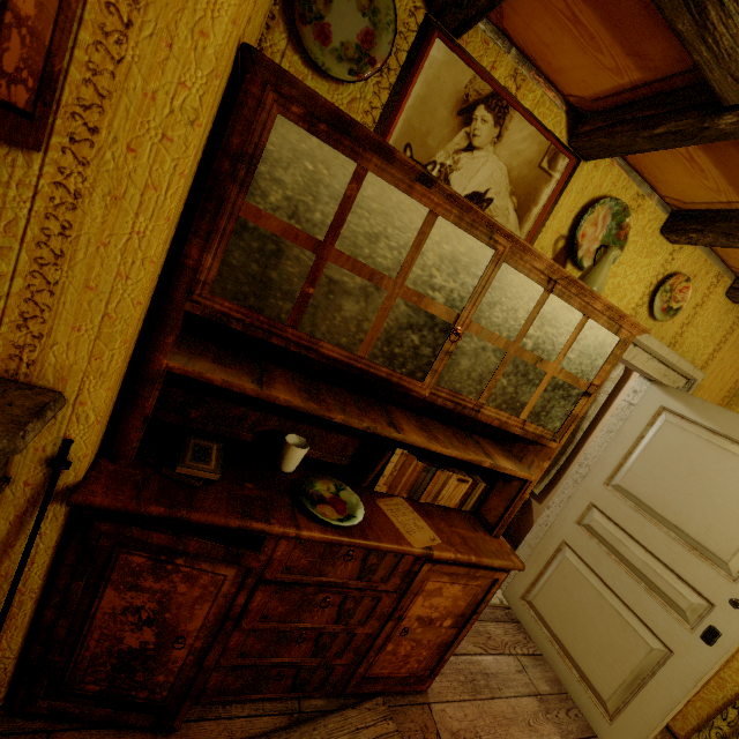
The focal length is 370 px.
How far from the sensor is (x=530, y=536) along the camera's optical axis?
309cm

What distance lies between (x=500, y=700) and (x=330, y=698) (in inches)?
44.5

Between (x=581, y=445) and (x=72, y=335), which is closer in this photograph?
(x=72, y=335)

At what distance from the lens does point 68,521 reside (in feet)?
3.75

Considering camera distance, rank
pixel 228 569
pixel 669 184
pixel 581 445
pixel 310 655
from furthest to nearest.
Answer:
pixel 581 445 → pixel 669 184 → pixel 310 655 → pixel 228 569

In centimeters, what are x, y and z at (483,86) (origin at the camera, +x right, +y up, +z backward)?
(47, 116, -151)

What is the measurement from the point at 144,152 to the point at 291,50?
0.81 metres

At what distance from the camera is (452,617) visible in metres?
1.85

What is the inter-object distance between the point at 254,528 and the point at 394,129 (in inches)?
62.2

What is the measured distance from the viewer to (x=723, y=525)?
6.88ft

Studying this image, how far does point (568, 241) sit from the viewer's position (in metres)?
1.93

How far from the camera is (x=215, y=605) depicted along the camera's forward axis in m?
1.26

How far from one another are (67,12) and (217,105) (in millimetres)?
300

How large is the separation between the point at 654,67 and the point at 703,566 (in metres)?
2.50

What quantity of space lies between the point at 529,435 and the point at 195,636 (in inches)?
61.0

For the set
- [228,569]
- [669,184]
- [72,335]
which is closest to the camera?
[72,335]

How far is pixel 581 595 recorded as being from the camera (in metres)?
2.60

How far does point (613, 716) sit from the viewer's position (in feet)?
7.38

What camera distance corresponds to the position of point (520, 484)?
191 centimetres

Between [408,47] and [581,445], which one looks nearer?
[408,47]

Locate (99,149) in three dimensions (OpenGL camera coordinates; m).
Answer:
(-0.59, 0.48, -0.81)

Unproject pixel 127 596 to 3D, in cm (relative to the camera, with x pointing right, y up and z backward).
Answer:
(-78, -73, -119)

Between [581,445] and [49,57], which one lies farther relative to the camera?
[581,445]
